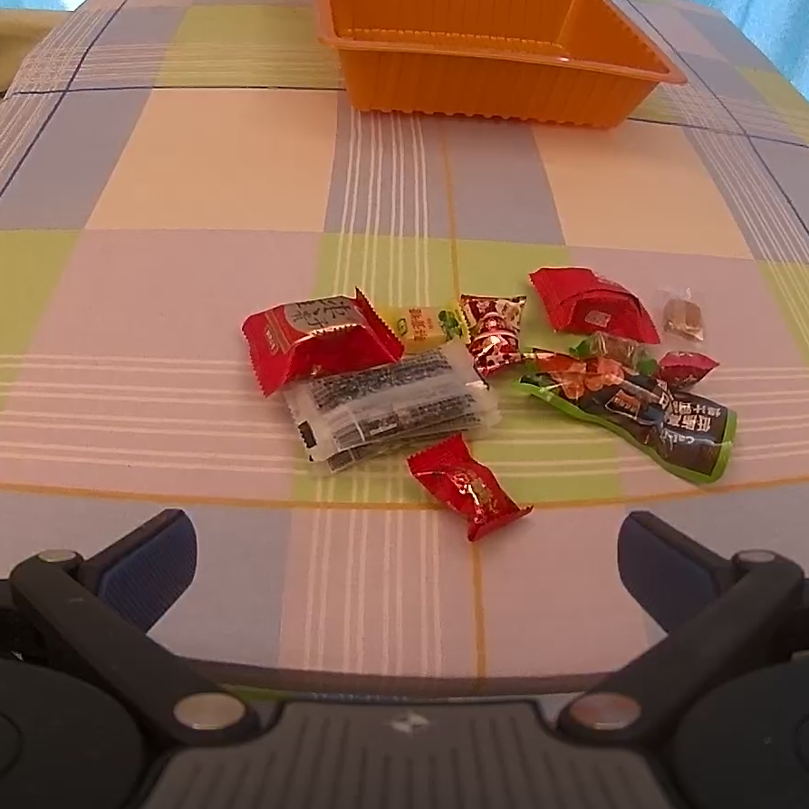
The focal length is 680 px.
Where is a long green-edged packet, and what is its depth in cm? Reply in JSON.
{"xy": [679, 428], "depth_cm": 30.0}
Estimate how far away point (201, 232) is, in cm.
37.2
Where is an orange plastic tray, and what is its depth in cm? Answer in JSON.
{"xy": [478, 15], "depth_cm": 55.9}
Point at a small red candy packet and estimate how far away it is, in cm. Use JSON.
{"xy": [337, 334], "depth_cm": 29.8}
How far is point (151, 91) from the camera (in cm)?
46.6
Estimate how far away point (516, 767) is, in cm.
5.2
